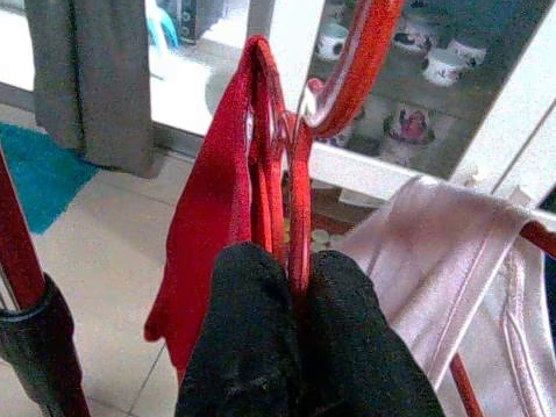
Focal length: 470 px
Operator: Looking at this photo, what's the depth of the surface at (x=542, y=307)? Use a full sentence.
Robot: Seen from the camera, the surface at (x=542, y=307) lies at a depth of 0.185 m.
Operator: how far away is the surface at (x=426, y=116) from the camera in this shot
Use a full sentence.
Robot: The distance between the lens and the surface at (x=426, y=116) is 0.705 m.
Operator: How distant is the surface at (x=116, y=0) from the surface at (x=426, y=116)? Use a full sentence.
Robot: The surface at (x=116, y=0) lies at a distance from the surface at (x=426, y=116) of about 0.571 m.
Operator: Tell me how far into the scene the surface at (x=353, y=369) sits, measured from the camera. Use a full sentence.
Robot: From the lens, the surface at (x=353, y=369) is about 0.062 m away.
Operator: Please tell me the depth of the surface at (x=261, y=393) as seen from the camera. Use a full sentence.
Robot: The depth of the surface at (x=261, y=393) is 0.057 m.
Operator: From where the camera sits, does the surface at (x=549, y=160) lie nearer than the surface at (x=414, y=379)? Yes or no?
Robot: No
Operator: Estimate the distance that separates the surface at (x=549, y=160) and the surface at (x=261, y=393). Use a full sentence.
Robot: The estimated distance from the surface at (x=261, y=393) to the surface at (x=549, y=160) is 0.700 m.
Operator: In this image, is the surface at (x=116, y=0) over 0.4 m away from the camera? Yes or no?
Robot: Yes
